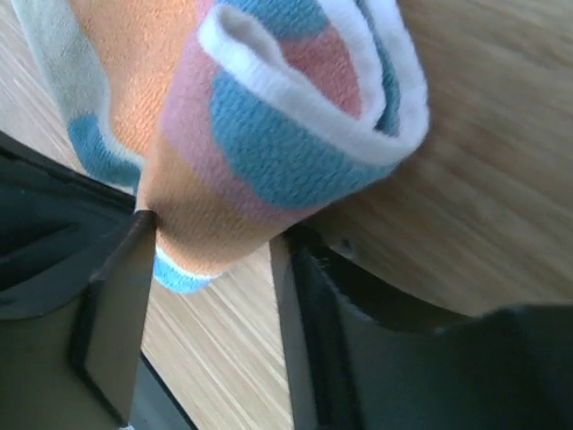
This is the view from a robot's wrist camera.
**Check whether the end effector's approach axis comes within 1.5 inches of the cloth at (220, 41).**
No

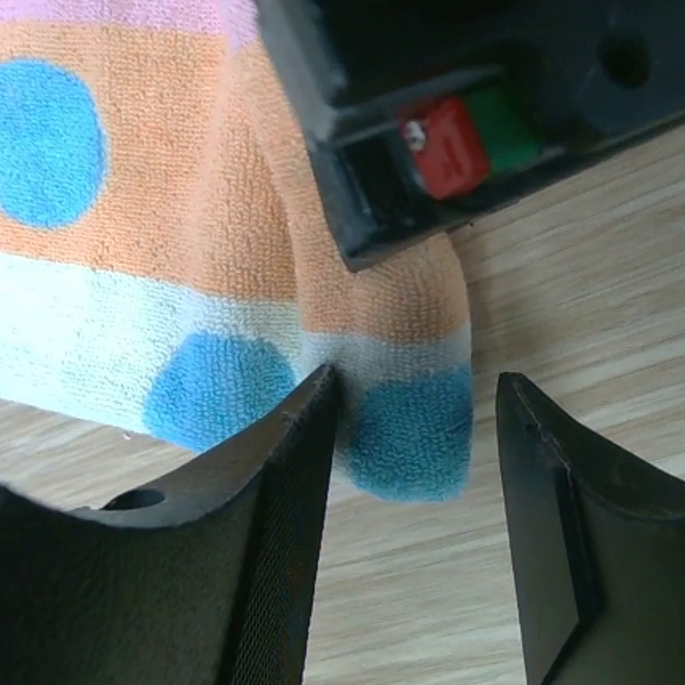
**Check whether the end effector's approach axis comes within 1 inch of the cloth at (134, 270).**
No

